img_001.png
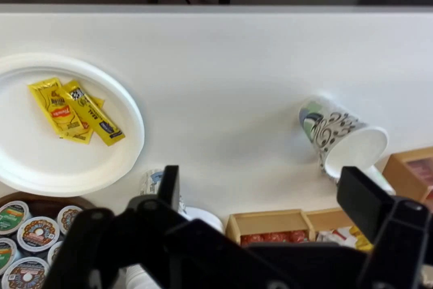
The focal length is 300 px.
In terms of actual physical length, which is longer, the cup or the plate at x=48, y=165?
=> plate
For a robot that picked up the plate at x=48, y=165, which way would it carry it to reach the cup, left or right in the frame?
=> right
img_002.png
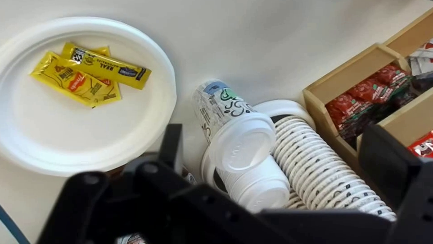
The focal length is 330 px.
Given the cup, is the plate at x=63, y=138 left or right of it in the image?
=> left
